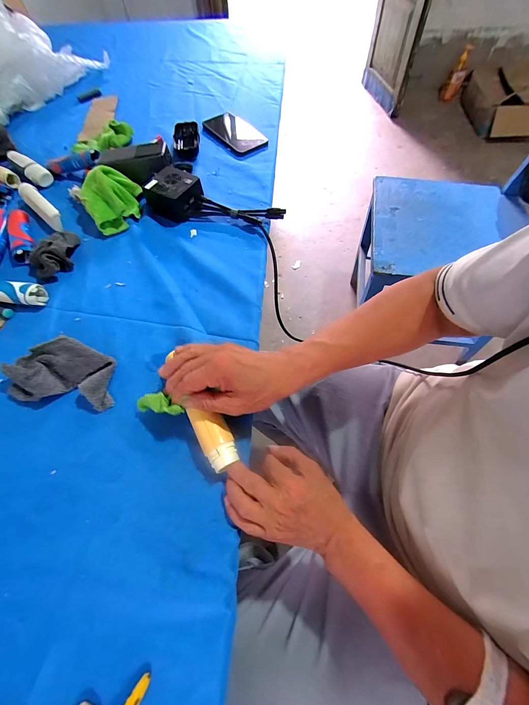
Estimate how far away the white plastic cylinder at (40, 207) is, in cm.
52.8
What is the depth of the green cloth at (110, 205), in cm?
50.2
